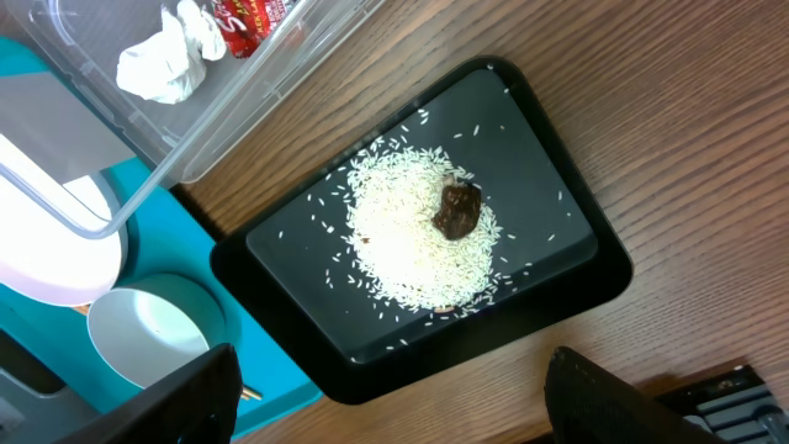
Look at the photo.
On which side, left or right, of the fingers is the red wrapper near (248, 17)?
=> Confirmed: left.
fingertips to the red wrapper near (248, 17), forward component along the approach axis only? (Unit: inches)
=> I'd say 8.3 in.
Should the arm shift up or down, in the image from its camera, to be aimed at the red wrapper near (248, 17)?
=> Camera frame says up.
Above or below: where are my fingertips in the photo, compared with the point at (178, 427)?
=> In the photo, the fingertips are above the point at (178, 427).
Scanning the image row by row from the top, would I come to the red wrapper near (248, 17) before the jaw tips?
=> Yes.
